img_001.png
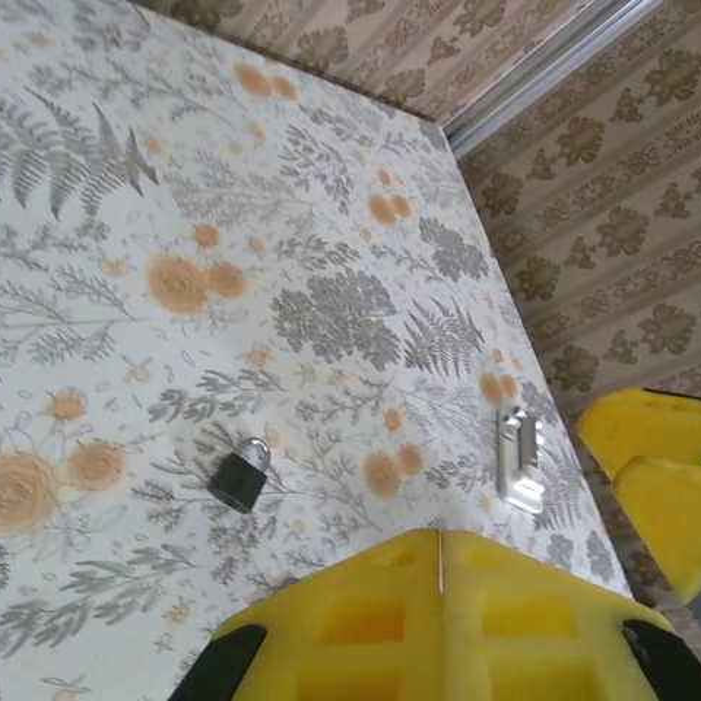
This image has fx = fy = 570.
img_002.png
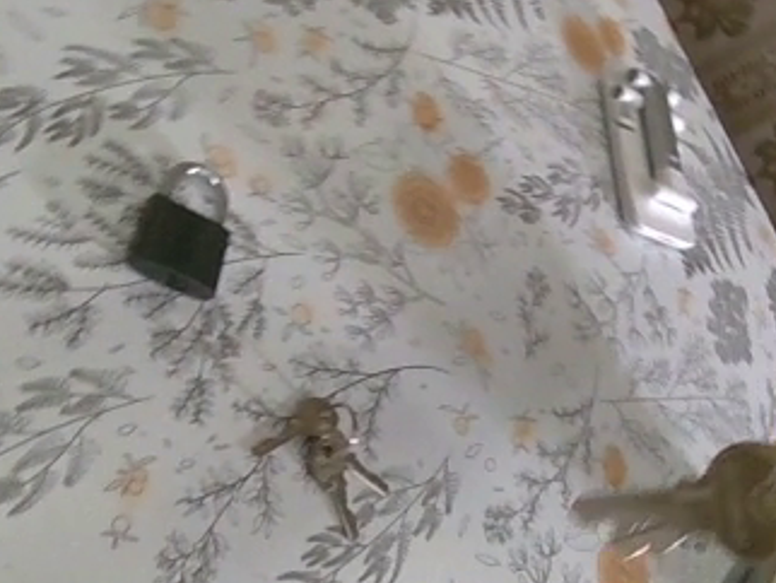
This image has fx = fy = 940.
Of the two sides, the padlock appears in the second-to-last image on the left.
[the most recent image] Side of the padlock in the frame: left.
